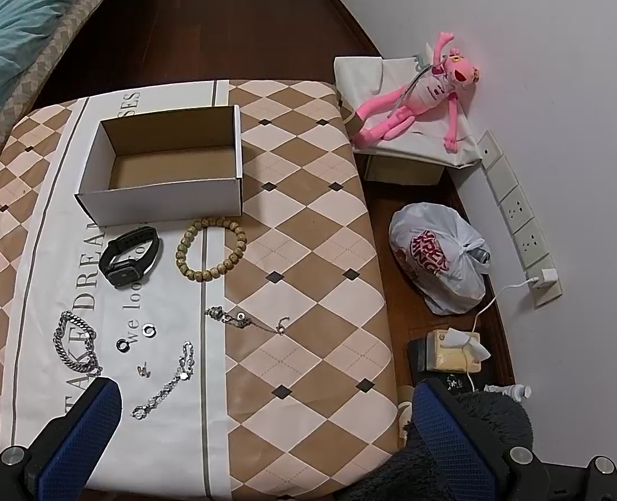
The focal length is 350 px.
Prompt: Estimate the distance from the camera to pixel (64, 233). Give it in mm. No need to be exact. Say it as you would aloud.
Response: Three hundred fifty-one millimetres.

Prompt: Need depth of pixel (335, 206) from the camera. Give it in mm. No need to be exact. Say it as you would aloud.
Response: Four hundred nineteen millimetres.

Prompt: So how far away from us is pixel (197, 123) in this picture, in mm? No need to be exact. Say it as you would aloud.
Response: Three hundred ninety-eight millimetres.

Prompt: Find out if pixel (50, 352) is farther than 100 millimetres from the camera
Response: Yes.

